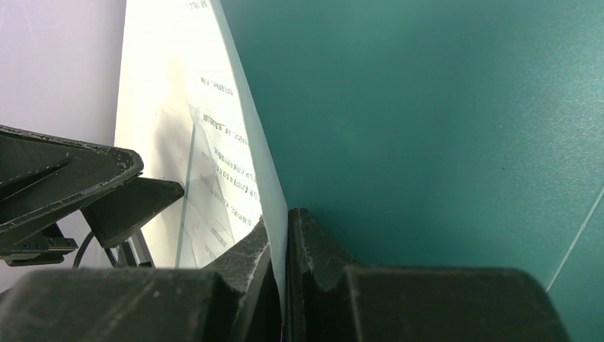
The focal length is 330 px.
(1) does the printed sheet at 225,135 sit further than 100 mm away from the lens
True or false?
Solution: True
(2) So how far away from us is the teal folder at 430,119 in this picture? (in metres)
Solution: 0.107 m
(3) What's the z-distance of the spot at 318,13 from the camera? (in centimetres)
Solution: 14.7 cm
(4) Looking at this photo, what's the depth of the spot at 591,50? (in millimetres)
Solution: 76 mm
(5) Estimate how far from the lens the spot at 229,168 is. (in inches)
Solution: 8.2 in
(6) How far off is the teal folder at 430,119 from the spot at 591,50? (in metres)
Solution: 0.041 m
